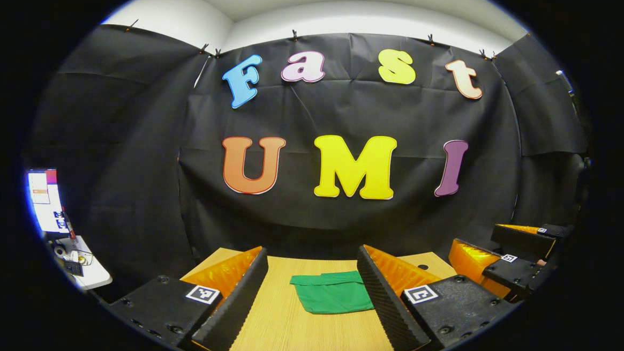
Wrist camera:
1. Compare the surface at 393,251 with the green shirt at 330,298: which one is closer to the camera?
The green shirt at 330,298 is the nearer one.
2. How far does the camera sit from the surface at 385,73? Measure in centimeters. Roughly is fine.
Depth: 58 cm.
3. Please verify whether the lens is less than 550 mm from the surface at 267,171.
no
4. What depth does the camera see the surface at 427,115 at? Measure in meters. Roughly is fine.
About 0.59 m.
